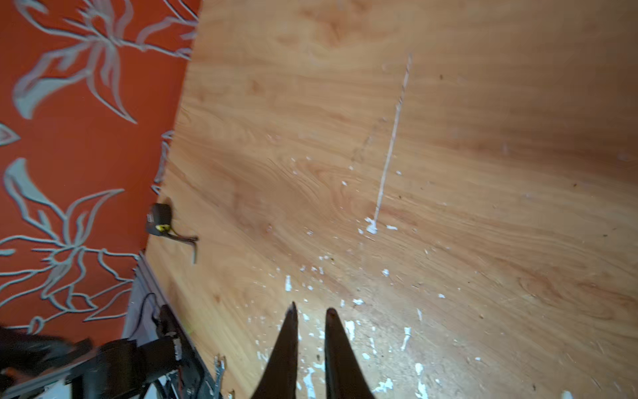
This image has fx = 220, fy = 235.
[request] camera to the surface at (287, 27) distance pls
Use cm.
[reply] 34.6
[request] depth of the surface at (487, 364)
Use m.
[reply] 0.175
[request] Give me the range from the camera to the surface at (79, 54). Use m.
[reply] 0.449
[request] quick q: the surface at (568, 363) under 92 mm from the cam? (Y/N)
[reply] N
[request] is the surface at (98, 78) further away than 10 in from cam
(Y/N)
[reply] Y
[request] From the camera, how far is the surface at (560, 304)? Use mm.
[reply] 155
